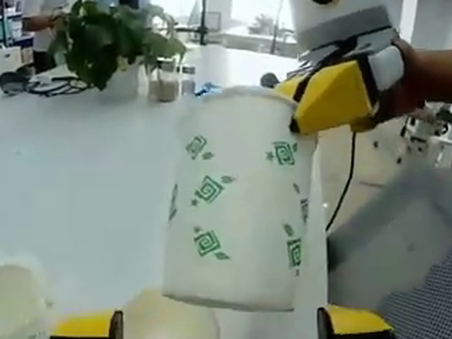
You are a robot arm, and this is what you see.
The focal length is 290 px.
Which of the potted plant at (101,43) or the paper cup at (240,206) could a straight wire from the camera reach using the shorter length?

the paper cup

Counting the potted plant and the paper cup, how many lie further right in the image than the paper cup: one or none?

none

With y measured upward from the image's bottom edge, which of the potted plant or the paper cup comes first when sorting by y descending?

the potted plant

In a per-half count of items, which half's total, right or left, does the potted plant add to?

left

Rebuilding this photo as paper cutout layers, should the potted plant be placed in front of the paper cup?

no

